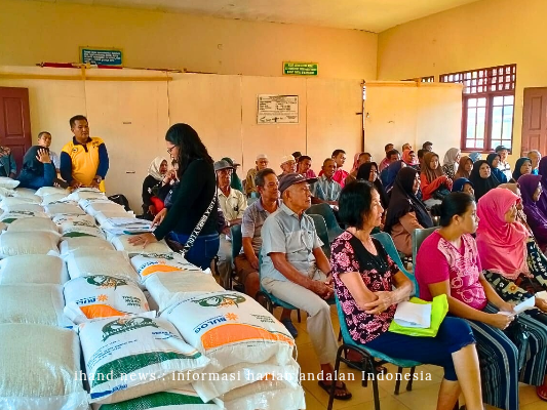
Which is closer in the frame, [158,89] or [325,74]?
[158,89]

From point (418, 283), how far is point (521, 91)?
25.7 ft

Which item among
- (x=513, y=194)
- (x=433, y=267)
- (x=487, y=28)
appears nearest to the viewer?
(x=433, y=267)

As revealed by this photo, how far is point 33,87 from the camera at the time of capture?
22.1 feet

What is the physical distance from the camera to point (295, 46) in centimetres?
1160

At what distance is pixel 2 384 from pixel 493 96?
10.0 m

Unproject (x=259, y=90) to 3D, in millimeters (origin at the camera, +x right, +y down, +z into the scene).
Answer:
(-232, -1846, 8251)

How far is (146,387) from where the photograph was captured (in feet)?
4.39

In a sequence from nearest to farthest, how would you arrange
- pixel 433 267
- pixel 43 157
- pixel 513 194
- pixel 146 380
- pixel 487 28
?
pixel 146 380, pixel 433 267, pixel 513 194, pixel 43 157, pixel 487 28

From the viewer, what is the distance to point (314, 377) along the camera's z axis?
9.49ft

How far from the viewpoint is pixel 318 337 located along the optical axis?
8.94 feet

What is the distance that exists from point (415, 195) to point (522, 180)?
1381 mm

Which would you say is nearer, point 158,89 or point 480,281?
point 480,281

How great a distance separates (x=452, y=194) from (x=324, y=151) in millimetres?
6269

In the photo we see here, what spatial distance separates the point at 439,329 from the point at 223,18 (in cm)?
988

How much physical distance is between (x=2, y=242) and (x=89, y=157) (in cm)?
273

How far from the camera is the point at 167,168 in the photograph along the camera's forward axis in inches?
257

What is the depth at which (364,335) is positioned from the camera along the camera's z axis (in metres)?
2.25

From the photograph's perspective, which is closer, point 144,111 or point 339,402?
point 339,402

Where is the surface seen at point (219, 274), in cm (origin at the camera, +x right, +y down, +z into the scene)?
(-46, 58, 429)

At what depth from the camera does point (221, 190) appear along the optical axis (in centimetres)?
466

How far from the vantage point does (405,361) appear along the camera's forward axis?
7.23 feet

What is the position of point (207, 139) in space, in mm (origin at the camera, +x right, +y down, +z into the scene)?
(-1032, -1024, 8042)
